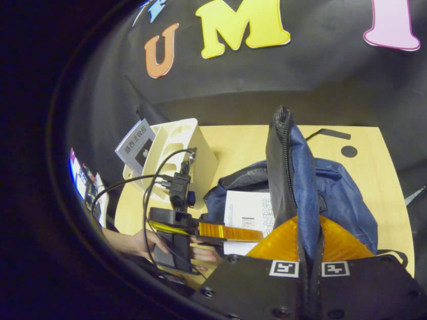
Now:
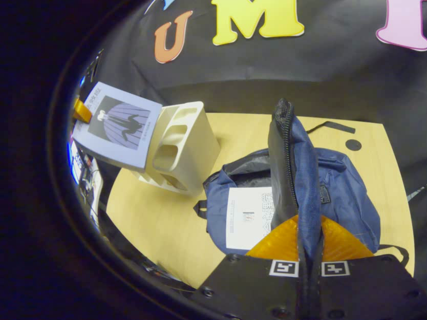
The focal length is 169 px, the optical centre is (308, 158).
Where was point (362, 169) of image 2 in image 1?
[358, 176]
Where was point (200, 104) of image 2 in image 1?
[194, 121]
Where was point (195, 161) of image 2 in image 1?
[195, 176]
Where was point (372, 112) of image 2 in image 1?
[367, 116]
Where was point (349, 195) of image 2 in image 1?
[345, 203]
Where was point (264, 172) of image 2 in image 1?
[261, 183]
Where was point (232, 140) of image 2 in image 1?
[229, 153]
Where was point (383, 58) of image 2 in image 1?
[373, 61]
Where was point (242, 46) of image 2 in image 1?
[231, 58]
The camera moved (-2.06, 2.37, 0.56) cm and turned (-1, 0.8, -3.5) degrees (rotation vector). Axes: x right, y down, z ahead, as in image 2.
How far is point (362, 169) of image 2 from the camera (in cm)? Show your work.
Match in image 1: (358, 176)
Lens distortion: small
Without the rotation = (358, 176) rotated by (1, -0.8, 3.5) degrees = (354, 176)
Disparity in x = 354 - 362 = -8 px, too small to triangulate
Estimated depth ≈ 48.9 cm
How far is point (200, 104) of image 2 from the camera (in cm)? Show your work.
Match in image 1: (194, 121)
Lens distortion: too large to triangulate
Estimated depth ≈ 39.3 cm
